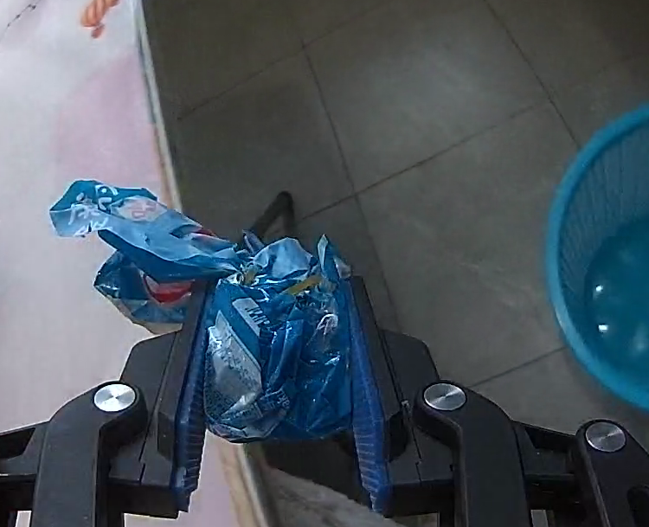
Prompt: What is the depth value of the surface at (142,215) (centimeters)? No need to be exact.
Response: About 12 centimeters.

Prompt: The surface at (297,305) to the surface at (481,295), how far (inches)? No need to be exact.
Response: About 22 inches.

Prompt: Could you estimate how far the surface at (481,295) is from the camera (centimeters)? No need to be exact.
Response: About 62 centimeters.

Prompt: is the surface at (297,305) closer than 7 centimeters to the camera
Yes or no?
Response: No.

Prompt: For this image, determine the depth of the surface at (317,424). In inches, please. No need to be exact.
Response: About 4 inches.

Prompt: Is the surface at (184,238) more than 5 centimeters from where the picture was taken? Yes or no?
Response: Yes.

